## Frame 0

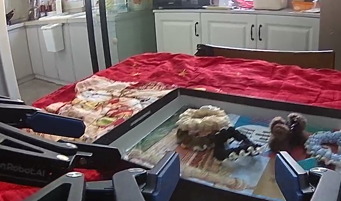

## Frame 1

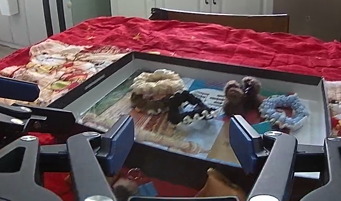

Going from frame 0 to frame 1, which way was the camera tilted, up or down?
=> down
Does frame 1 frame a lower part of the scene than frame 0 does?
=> yes
